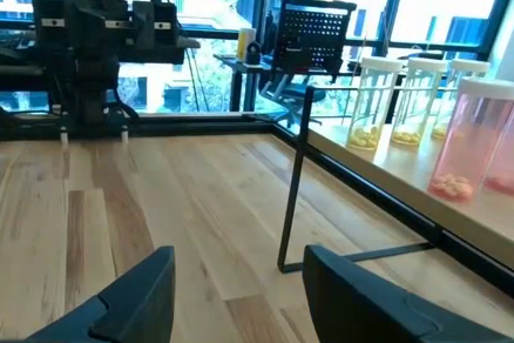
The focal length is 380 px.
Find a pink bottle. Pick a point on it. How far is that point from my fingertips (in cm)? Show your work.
Where the fingertips would meet: pixel (246, 259), depth ≈ 10.9 cm
Pink bottle: pixel (487, 95), depth ≈ 18.1 cm
Forward = object depth - fingertip depth = 18.1 - 10.9 = 7.2 cm
Right of the fingertips ≈ 12.3 cm
Down from the fingertips ≈ -6.6 cm
Total distance = √(forward² + right² + down²) = √(7.2² + 12.3² + (-6.6)²) = 15.7 cm
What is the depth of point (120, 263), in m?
0.373
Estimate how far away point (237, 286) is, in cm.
35.6
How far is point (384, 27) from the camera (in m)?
3.853
